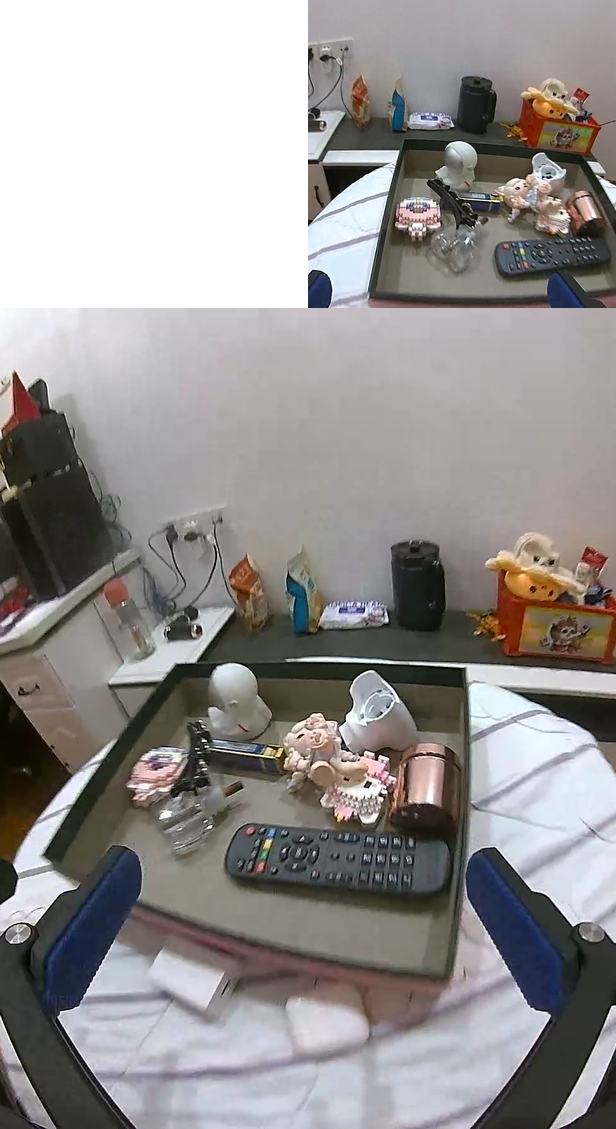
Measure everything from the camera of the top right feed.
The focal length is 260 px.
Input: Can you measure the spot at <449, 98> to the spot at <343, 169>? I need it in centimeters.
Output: Somewhere around 57.3 centimeters.
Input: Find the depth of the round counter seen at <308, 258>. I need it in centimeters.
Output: I'd estimate 24.5 centimeters.
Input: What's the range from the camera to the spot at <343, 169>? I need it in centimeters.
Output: 95.0 centimeters, roughly.
